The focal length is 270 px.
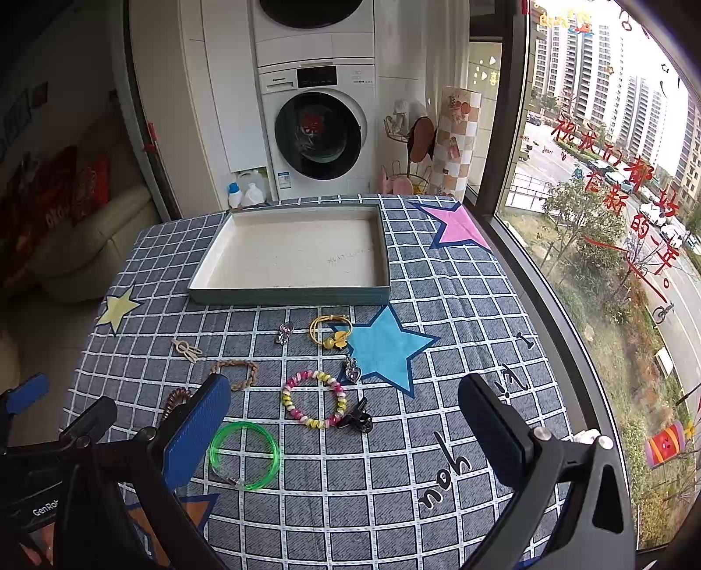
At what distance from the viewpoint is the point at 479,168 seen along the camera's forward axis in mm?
1152

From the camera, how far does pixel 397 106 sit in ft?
3.525

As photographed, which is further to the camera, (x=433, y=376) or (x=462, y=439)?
(x=433, y=376)

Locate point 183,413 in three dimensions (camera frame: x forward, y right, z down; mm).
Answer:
(74, -54, 39)

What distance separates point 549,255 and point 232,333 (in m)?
1.178

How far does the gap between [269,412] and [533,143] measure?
1.304 m

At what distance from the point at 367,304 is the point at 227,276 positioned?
0.228 m

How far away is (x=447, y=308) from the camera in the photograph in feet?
1.150

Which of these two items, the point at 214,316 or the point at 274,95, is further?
the point at 274,95

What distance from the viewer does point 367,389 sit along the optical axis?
0.936ft

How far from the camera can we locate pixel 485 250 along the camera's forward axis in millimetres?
436

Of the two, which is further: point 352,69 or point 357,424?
point 352,69

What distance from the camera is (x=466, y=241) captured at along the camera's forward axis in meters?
0.452

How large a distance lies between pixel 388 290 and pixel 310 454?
21.4 cm

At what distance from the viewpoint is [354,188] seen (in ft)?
5.061

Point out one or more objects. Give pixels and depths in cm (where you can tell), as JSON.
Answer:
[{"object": "green bangle", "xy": [243, 454]}, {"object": "braided brown bracelet", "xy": [239, 371]}, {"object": "shallow teal tray", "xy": [289, 296], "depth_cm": 34.9}, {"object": "yellow band", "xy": [330, 331]}, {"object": "pink-yellow bead bracelet", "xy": [313, 398]}]

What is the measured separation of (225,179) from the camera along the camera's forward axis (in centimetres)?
131.2

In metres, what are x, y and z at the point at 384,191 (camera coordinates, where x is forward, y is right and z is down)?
(1.392, 0.225, -0.595)
